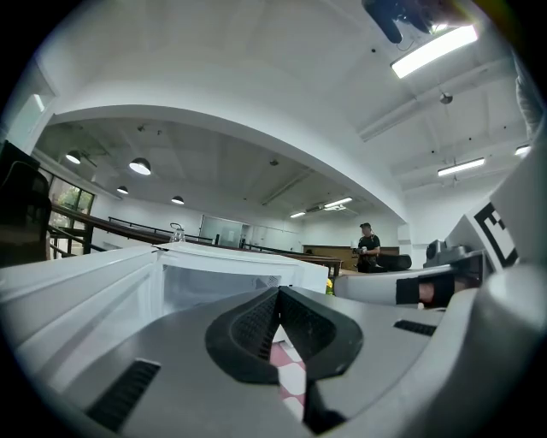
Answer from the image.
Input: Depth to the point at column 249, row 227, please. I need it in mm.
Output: 5801 millimeters.
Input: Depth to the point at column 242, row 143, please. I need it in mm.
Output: 2855 millimeters.
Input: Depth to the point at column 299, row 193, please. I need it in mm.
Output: 4953 millimeters.
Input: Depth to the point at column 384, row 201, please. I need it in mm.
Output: 2158 millimeters.
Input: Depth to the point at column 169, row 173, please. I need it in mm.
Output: 4214 millimeters.
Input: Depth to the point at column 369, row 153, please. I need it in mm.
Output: 2224 millimeters.
